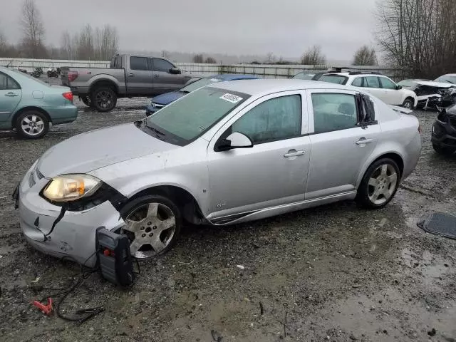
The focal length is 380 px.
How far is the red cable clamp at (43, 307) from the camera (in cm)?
270.3
